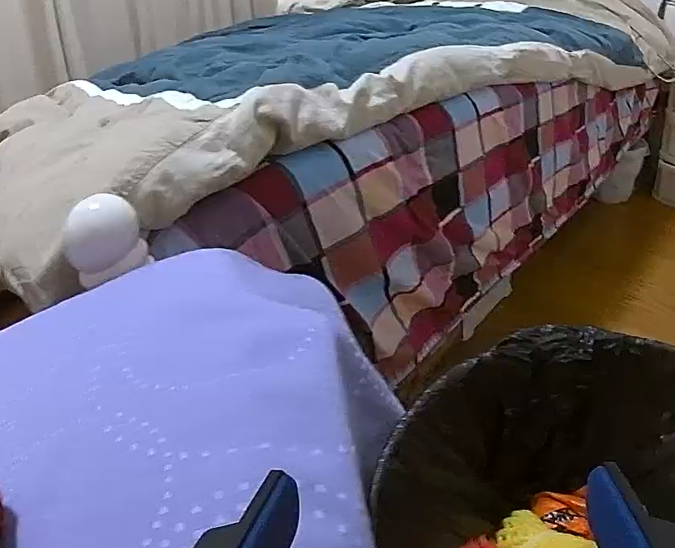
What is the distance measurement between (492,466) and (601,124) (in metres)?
1.033

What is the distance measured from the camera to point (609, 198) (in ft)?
4.846

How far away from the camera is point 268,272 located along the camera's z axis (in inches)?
12.59

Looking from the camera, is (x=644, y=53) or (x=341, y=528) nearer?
(x=341, y=528)

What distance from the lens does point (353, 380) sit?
0.250 m

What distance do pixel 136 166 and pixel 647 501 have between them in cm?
46.0

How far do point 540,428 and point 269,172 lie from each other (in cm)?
32.8

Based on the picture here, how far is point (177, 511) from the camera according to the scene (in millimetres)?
157

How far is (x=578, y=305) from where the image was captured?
1.132 metres

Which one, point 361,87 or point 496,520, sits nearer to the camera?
point 496,520

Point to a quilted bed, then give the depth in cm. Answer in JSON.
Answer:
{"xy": [353, 113], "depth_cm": 51.8}

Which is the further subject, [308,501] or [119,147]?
[119,147]

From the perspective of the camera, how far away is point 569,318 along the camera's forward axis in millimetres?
1096

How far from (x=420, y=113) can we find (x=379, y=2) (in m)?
1.431

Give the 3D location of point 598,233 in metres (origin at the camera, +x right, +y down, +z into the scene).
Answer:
(0.785, -0.146, 1.374)

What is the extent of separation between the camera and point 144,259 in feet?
1.124

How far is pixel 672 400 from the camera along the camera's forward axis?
0.872 feet

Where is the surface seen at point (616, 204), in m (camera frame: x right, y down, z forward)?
(0.935, -0.267, 1.504)
